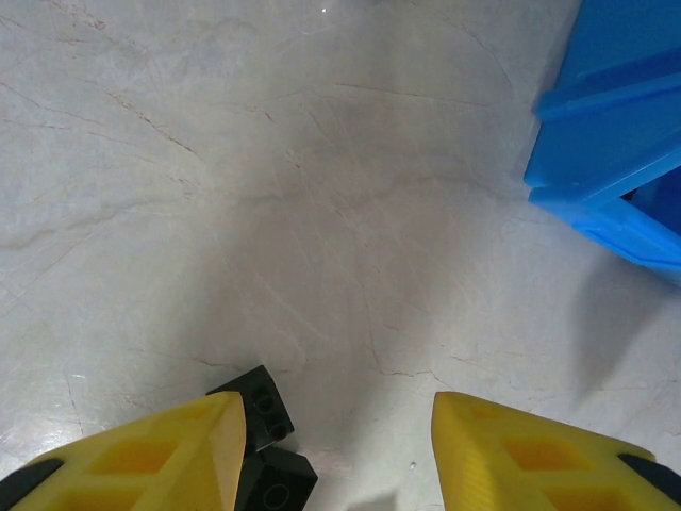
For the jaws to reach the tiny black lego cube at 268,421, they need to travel 3 centimetres to the left, 9 centimetres down and 8 centimetres forward.
